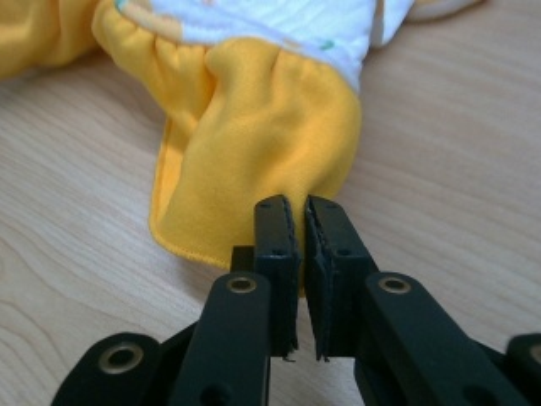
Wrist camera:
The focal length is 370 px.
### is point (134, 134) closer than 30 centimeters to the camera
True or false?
True.

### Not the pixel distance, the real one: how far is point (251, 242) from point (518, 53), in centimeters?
18.7 centimeters.

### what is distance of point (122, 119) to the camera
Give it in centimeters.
18.2 centimeters.

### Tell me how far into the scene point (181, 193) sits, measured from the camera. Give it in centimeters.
10.0 centimeters.

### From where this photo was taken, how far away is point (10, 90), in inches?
7.8 inches.

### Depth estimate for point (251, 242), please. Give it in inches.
3.9 inches.

